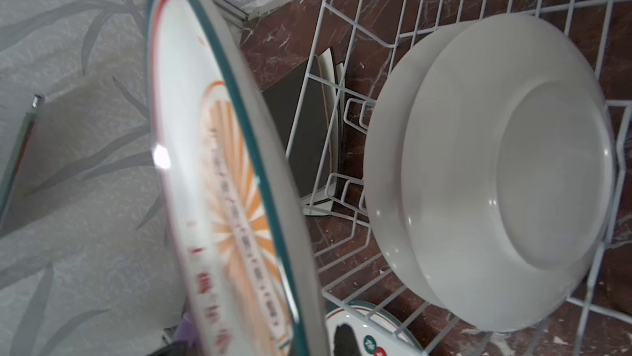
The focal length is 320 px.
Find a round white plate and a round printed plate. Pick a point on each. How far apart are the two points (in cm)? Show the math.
Round white plate: at (507, 145), depth ≈ 17.7 cm
Round printed plate: at (232, 199), depth ≈ 15.6 cm
Gap in the image plane ≈ 15.1 cm
Depth gap = 17.7 - 15.6 = 2.1 cm
Straight-line distance = √(gap in the image plane² + depth gap²) = √(15.1² + 2.1²) = 15.2 cm
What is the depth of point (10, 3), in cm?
53.8
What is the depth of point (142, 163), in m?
0.69
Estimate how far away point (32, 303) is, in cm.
58.1
